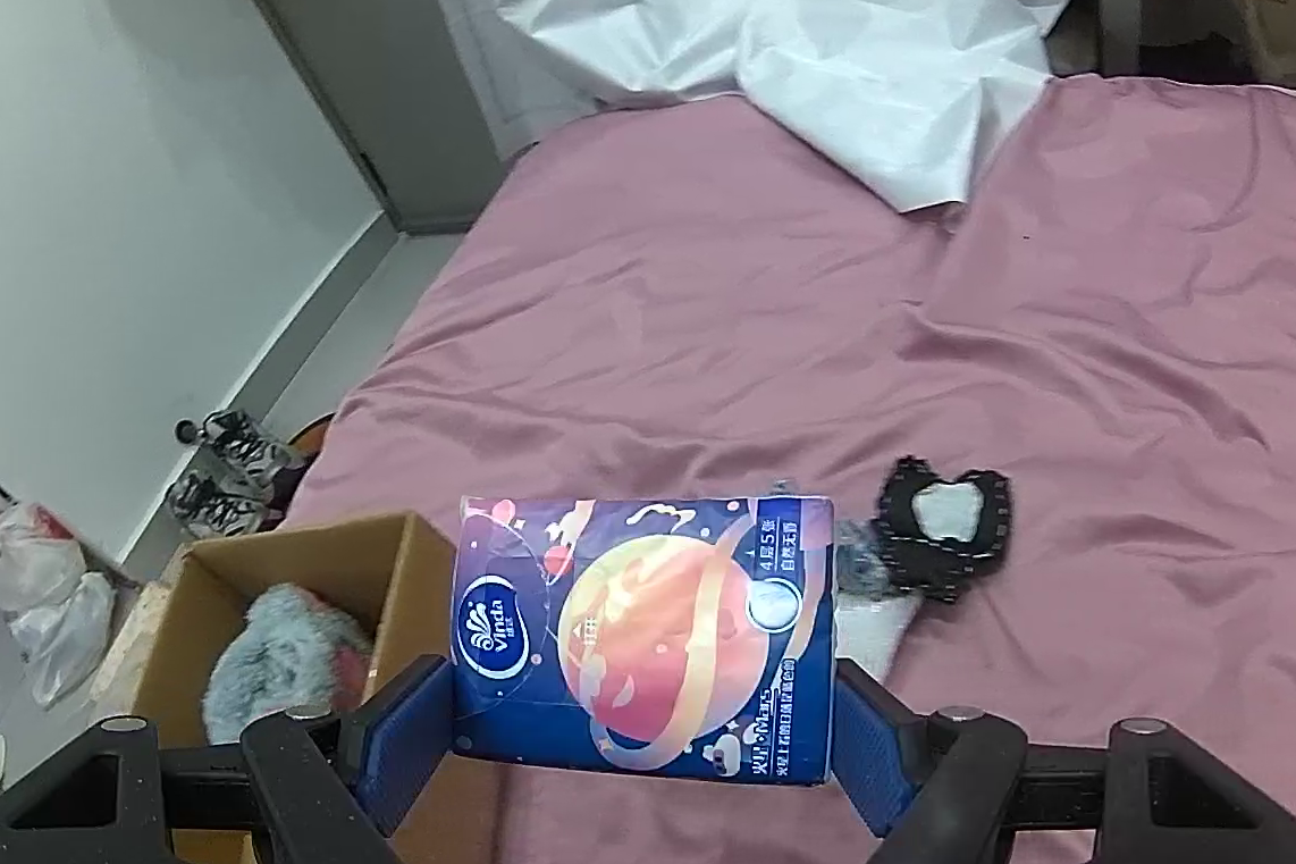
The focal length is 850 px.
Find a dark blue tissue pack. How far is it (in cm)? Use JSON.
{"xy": [622, 634], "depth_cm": 12.8}
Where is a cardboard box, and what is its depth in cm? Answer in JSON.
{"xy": [452, 844], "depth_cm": 28.7}
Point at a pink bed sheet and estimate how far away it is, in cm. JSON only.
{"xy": [1227, 326], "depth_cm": 31.9}
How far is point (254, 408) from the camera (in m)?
1.412
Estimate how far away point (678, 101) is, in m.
0.628
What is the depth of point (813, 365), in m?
0.410
